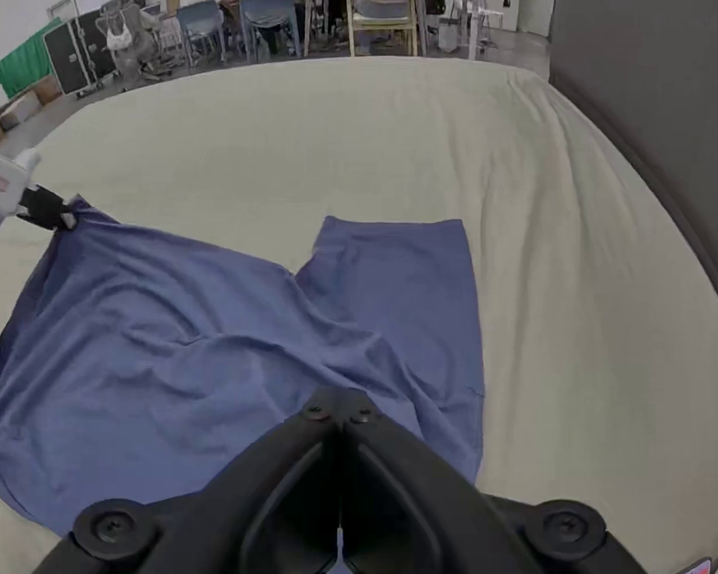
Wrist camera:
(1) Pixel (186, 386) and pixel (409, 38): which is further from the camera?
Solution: Pixel (409, 38).
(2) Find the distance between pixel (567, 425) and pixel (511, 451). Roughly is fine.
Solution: 0.06 m.
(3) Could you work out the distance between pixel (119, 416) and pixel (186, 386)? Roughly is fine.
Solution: 0.08 m.
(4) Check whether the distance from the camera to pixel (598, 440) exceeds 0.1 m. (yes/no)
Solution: Yes.
